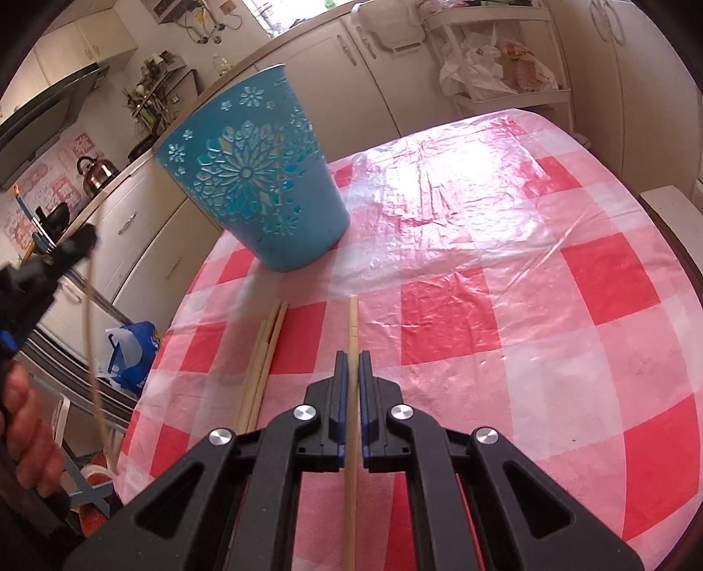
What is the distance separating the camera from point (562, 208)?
0.145m

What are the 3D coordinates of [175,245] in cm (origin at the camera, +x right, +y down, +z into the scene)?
(-91.1, -24.9, 115.2)

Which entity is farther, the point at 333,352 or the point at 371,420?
the point at 333,352

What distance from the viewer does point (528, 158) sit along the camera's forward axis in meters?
0.192

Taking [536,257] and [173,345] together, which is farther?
[173,345]

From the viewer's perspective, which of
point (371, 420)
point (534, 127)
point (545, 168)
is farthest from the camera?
point (534, 127)

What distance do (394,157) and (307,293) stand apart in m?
0.204

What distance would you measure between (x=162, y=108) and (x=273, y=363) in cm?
192.3

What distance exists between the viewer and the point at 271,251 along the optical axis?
0.737 ft

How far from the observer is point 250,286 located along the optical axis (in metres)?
0.260

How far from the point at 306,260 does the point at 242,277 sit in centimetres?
9.1

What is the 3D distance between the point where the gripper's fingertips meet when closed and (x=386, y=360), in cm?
2.5

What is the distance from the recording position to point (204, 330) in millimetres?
251

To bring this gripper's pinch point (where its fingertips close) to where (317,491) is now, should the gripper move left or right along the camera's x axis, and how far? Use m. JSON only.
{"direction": "left", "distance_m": 0.020}

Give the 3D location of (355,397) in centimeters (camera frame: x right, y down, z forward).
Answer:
(0.1, 4.7, 11.6)

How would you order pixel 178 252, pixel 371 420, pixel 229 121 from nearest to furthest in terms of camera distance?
1. pixel 371 420
2. pixel 229 121
3. pixel 178 252

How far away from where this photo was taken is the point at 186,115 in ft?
2.825

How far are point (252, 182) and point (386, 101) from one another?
0.915m

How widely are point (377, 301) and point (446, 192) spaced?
12.1cm

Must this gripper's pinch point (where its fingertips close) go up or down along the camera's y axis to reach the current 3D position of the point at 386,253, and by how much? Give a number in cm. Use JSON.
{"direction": "up", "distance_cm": 6.7}

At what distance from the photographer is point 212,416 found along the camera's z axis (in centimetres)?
17.2

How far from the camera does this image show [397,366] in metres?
0.142

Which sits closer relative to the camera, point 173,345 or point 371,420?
point 371,420

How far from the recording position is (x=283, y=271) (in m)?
0.245

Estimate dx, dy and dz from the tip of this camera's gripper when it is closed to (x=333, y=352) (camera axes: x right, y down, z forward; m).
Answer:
(-0.014, 0.000, 0.038)

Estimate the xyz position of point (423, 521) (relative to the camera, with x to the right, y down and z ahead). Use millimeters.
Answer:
(15, 51, 42)

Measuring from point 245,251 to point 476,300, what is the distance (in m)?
0.273
